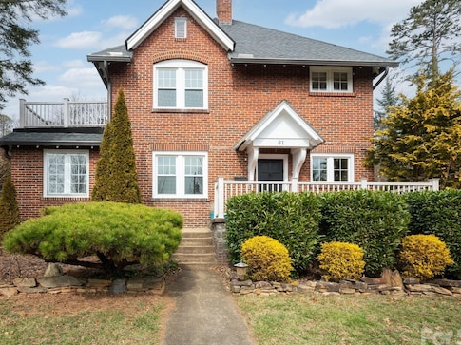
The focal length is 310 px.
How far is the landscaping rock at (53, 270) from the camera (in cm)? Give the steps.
Endpoints: (43, 273), (62, 273)
Physical size ≈ 38.6 cm
Size in pixels = 62 − 43 = 19 px
Distance = focal length × physical size ÷ size in pixels = 310 × 38.6 ÷ 19 = 629.8 cm
